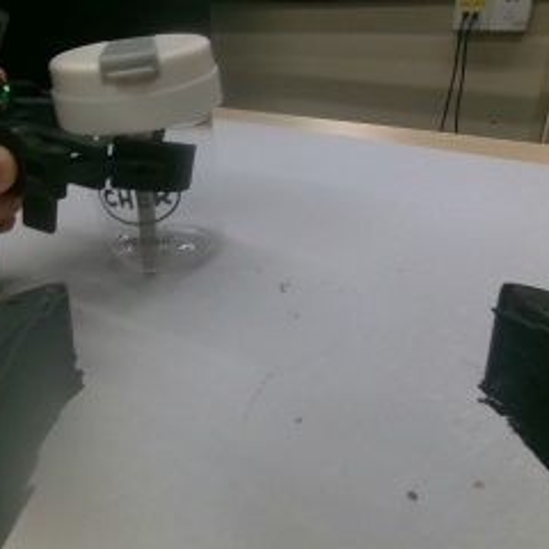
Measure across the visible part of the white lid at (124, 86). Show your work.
True size: about 7.6 cm
Edges: (53, 96), (218, 74)
Size in the image = sqrt((218 - 53)^2 + (96 - 74)^2) = 166 px
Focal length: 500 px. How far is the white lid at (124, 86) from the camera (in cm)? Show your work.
Depth = focal length * true size / size in the image = 500 * 7.6 / 166 = 22.9 cm
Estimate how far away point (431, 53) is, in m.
1.337
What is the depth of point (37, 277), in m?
0.289
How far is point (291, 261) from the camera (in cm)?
28.1
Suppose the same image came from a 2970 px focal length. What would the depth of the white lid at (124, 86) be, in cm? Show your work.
Depth = focal length * true size / size in the image = 2970 * 7.6 / 166 = 136.0 cm
